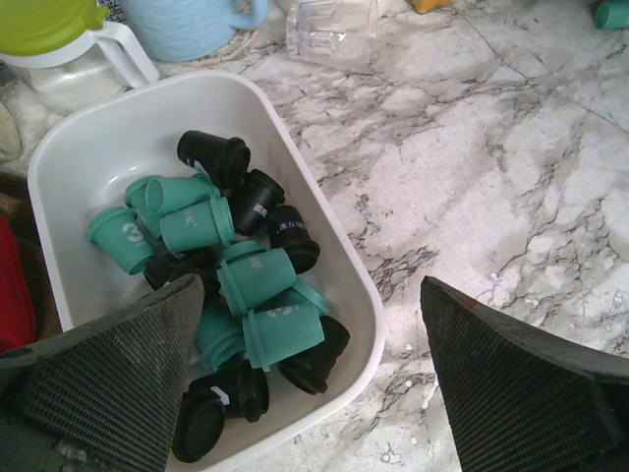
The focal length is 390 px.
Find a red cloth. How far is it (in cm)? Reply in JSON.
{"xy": [16, 305], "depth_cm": 23.5}
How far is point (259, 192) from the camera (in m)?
0.27
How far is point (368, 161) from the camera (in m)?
0.32
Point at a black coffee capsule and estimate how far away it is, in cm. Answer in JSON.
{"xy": [289, 235], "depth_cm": 25.8}
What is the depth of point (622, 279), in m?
0.29
